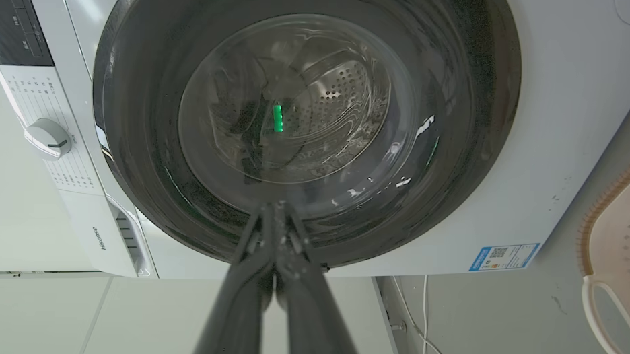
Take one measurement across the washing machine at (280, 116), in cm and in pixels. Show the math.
Physical size ≈ 83.6 cm
Endpoints: (17, 116), (624, 116)
Apparent size = 624 - 17 = 607 px
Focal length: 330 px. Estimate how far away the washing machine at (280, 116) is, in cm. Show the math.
Distance from the camera = focal length * physical size / apparent size = 330 * 83.6 / 607 = 45.4 cm
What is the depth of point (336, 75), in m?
0.430
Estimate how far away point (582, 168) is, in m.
0.503
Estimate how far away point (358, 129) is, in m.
0.483
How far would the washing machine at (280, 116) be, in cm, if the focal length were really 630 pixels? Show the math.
Distance from the camera = focal length * physical size / apparent size = 630 * 83.6 / 607 = 86.8 cm
